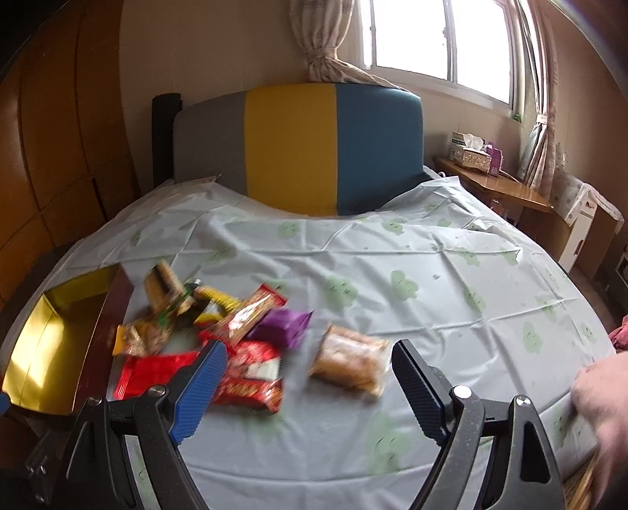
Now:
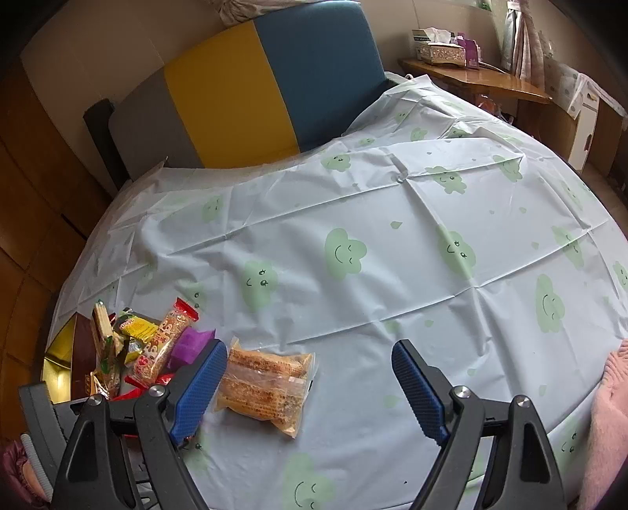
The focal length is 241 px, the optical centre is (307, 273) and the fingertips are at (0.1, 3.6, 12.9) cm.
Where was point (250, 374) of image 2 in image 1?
[349, 344]
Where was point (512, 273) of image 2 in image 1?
[507, 317]
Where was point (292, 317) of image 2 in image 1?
[369, 317]
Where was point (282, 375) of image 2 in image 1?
[373, 348]
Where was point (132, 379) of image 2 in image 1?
[210, 334]
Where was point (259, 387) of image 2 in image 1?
[357, 354]
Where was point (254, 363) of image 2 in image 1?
[351, 338]
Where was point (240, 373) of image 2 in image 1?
[340, 343]
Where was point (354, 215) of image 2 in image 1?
[408, 264]
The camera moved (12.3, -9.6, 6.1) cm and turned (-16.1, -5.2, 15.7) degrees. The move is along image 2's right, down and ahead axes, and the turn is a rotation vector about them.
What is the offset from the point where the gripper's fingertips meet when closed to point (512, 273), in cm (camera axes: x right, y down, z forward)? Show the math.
Same point in image 1: (507, 317)
Lens distortion: too large to triangulate
Estimated depth ≈ 18.2 cm
Right of the camera ≈ 21.0 cm
Down from the camera ≈ 0.0 cm
From the fingertips = (right, down, depth) - fingertips = (21.0, 0.0, 18.2) - (0.1, 3.6, 12.9) = (20.9, -3.6, 5.3) cm
Between the fingers? no
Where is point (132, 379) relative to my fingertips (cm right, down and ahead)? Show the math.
Same point in image 1: (210, 334)
Lens distortion: too large to triangulate
Estimated depth ≈ 19.0 cm
Right of the camera ≈ -18.8 cm
Down from the camera ≈ 11.3 cm
From the fingertips = (right, down, depth) - fingertips = (-18.8, 11.3, 19.0) - (0.1, 3.6, 12.9) = (-18.9, 7.7, 6.1) cm
Between the fingers? no
